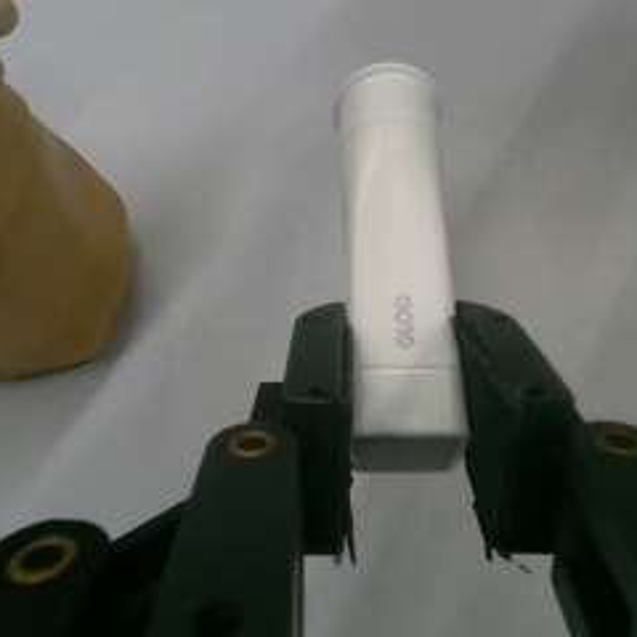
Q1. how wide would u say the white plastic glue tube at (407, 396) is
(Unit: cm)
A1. 1.5cm

